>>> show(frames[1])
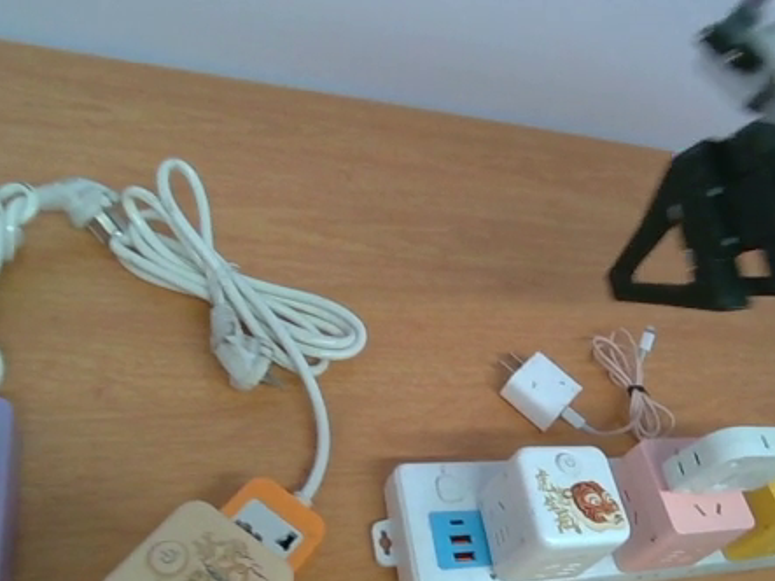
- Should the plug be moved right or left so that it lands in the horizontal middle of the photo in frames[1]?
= left
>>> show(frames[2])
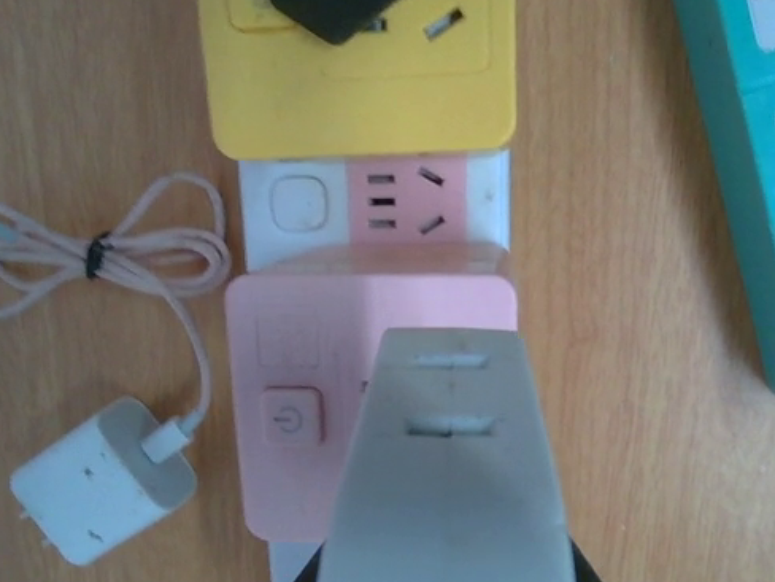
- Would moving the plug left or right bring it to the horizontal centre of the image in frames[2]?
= right
